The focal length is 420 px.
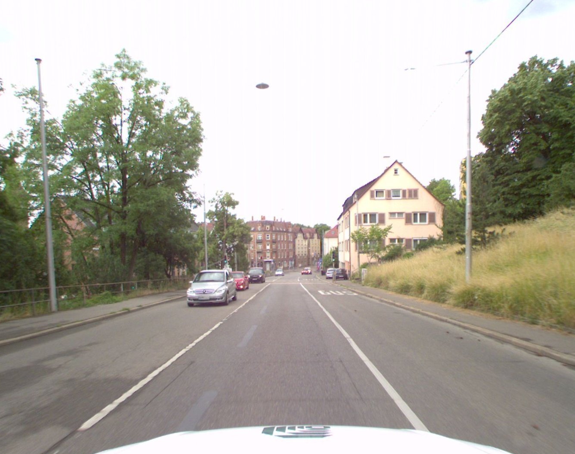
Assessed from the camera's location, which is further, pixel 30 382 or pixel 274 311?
pixel 274 311

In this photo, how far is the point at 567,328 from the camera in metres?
8.58

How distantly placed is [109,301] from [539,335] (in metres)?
17.2

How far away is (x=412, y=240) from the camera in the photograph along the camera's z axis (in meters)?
47.9

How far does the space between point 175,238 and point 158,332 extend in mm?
25950

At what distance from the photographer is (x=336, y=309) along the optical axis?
50.7 feet

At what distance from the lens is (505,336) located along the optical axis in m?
8.60

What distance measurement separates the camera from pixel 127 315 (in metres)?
15.5

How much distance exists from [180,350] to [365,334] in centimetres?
417

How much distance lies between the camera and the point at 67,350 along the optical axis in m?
8.34

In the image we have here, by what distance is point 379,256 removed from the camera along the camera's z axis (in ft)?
150

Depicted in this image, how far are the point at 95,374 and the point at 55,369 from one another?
3.24ft

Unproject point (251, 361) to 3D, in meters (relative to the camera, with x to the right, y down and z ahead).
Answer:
(-0.59, 2.21, 6.75)

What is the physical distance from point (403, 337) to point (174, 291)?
76.5 feet

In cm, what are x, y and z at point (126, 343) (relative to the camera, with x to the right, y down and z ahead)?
(-350, 251, 895)

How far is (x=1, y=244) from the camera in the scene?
46.7 feet

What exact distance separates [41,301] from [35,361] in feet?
27.5

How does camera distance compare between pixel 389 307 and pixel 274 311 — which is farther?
pixel 389 307

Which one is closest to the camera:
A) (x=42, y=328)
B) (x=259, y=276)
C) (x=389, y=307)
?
(x=42, y=328)

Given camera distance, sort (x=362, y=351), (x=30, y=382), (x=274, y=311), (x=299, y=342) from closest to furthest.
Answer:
(x=30, y=382), (x=362, y=351), (x=299, y=342), (x=274, y=311)

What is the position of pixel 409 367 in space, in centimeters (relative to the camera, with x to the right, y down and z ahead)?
(189, 216, 629)

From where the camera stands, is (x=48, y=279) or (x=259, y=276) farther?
(x=259, y=276)

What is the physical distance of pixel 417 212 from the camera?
48.2 meters
